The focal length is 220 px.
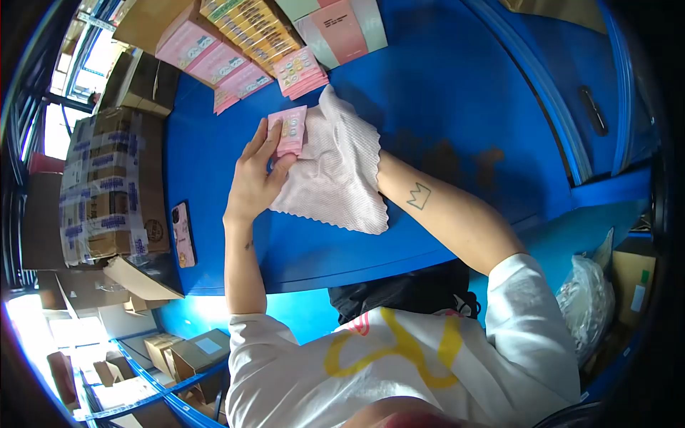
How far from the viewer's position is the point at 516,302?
0.141m

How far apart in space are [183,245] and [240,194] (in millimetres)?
331

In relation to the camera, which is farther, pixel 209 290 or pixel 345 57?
pixel 209 290

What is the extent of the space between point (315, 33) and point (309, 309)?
150.7 centimetres

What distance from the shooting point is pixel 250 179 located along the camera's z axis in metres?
0.277

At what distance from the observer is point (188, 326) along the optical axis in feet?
5.826

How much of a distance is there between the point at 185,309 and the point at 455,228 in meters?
2.885

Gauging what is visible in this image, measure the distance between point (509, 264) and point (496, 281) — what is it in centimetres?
2.6

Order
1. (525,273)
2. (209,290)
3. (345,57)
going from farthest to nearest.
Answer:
1. (209,290)
2. (345,57)
3. (525,273)

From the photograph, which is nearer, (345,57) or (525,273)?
(525,273)

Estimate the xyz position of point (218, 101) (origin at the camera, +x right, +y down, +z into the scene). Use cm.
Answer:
(-27.0, -24.0, 43.5)

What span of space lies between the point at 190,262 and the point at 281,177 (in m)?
0.362

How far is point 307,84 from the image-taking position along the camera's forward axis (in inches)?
13.39

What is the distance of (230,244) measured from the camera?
30.1 cm

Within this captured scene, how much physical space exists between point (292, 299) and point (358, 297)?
1.130 meters

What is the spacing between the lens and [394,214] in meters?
0.298

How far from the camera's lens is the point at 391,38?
330 mm

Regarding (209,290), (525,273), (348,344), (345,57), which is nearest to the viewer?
(525,273)

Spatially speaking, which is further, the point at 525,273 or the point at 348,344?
the point at 348,344

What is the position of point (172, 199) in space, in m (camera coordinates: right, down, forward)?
(-0.447, -0.004, 0.499)

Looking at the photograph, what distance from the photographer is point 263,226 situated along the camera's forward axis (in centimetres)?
38.2

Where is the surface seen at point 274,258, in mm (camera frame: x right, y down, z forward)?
(-104, 104, 380)

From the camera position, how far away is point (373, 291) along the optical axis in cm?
50.6
